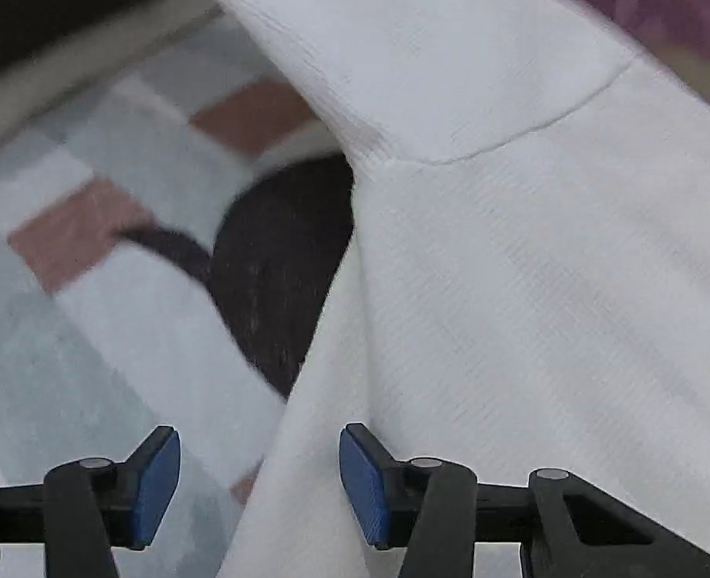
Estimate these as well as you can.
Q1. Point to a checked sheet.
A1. (19, 300)

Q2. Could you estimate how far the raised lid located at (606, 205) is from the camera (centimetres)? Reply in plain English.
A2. I can't spot any raised lid.

